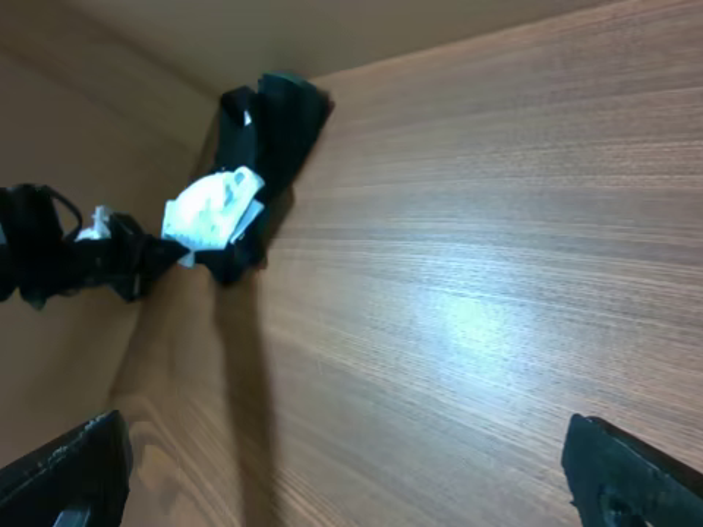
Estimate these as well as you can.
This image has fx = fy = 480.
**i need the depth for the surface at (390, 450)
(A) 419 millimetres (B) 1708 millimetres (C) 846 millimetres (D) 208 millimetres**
(A) 419 millimetres

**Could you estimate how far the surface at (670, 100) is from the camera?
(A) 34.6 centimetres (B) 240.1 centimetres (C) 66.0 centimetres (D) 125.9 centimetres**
(A) 34.6 centimetres

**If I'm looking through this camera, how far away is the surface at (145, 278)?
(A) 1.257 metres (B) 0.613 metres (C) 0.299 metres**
(B) 0.613 metres

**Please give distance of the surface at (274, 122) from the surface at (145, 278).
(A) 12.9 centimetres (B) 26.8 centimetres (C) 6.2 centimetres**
(B) 26.8 centimetres

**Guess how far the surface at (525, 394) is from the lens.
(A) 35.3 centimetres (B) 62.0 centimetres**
(A) 35.3 centimetres

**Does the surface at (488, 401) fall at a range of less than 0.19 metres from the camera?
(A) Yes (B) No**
(B) No

